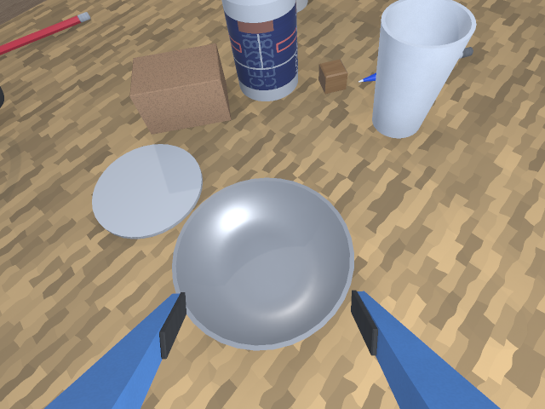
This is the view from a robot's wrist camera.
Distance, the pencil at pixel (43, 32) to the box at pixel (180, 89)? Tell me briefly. Roughly 0.30 m in a straight line.
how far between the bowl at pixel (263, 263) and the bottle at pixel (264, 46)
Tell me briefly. 0.20 m
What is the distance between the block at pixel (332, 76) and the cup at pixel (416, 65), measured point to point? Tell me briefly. Roughly 0.11 m.
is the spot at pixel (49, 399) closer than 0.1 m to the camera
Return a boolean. false
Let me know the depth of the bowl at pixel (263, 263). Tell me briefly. About 0.27 m.
